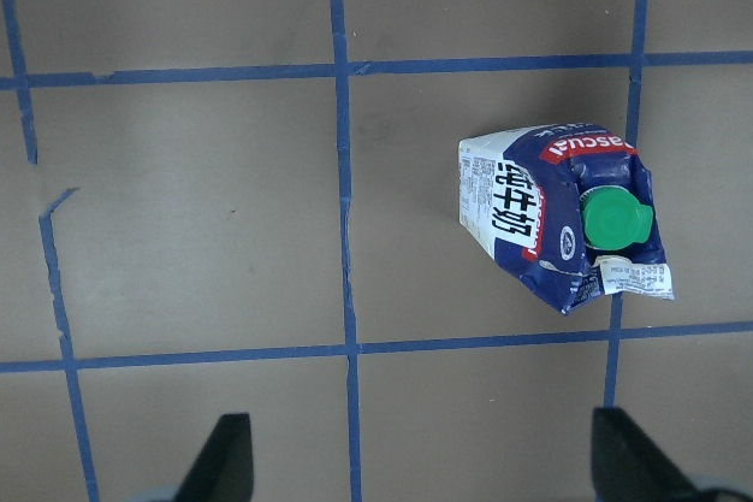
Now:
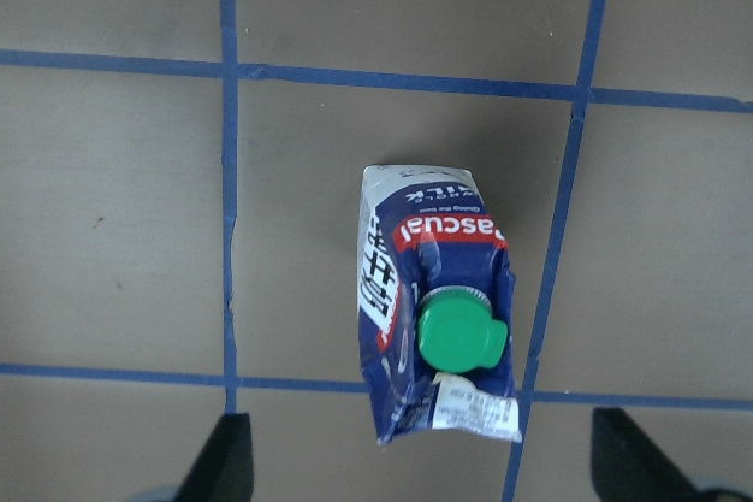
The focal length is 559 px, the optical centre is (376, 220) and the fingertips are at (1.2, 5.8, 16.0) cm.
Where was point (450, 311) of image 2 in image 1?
[607, 201]
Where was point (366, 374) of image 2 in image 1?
[526, 279]
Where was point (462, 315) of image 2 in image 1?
[616, 203]
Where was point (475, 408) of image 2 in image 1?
[634, 277]
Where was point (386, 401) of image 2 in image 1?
[559, 285]
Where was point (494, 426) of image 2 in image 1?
[654, 286]
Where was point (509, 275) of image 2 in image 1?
[645, 171]
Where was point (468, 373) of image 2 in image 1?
[624, 251]
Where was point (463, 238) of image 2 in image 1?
[602, 150]
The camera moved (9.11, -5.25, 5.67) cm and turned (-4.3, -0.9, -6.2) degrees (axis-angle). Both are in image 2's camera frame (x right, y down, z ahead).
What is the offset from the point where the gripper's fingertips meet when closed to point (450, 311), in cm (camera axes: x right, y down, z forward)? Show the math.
In image 1: (607, 201)
Lens distortion: small
With the camera's turn undone = (607, 201) rotated by (4.3, 0.9, 6.2) degrees = (621, 185)
Parallax in x = 621 - 450 = 171 px
Pixels from centre = 621 - 376 = 245 px
Depth = (focal length * move right - pixels from centre * move ahead) / parallax = (559 * 9.11 - 245 * 5.67) / 171 = (5092.49 - 1389.15) / 171 = 3703.34 / 171 = 21.7 cm
Right of the camera = (x - centre x) * depth / focal length = (450 - 376) * 21.7 / 559 = 2.9 cm
Down from the camera = (y - centre y) * depth / focal length = (311 - 220) * 21.7 / 559 = 3.5 cm
From the fingertips = (right, down, depth) - fingertips = (2.9, 3.5, 21.7) - (1.2, 5.8, 16.0) = (1.7, -2.3, 5.7) cm
Between the fingers? no
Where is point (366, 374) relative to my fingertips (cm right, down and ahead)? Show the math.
In image 1: (526, 279)
Lens distortion: small
With the camera's turn undone = (526, 279) rotated by (4.3, 0.9, 6.2) degrees = (529, 253)
Parallax in x = 529 - 366 = 163 px
Pixels from centre = 529 - 376 = 153 px
Depth = (focal length * move right - pixels from centre * move ahead) / parallax = (559 * 9.11 - 153 * 5.67) / 163 = (5092.49 - 867.51) / 163 = 4224.98 / 163 = 25.9 cm
Right of the camera = (x - centre x) * depth / focal length = (366 - 376) * 25.9 / 559 = -0.5 cm
Down from the camera = (y - centre y) * depth / focal length = (374 - 220) * 25.9 / 559 = 7.1 cm
From the fingertips = (right, down, depth) - fingertips = (-0.5, 7.1, 25.9) - (1.2, 5.8, 16.0) = (-1.7, 1.3, 9.9) cm
Between the fingers? no
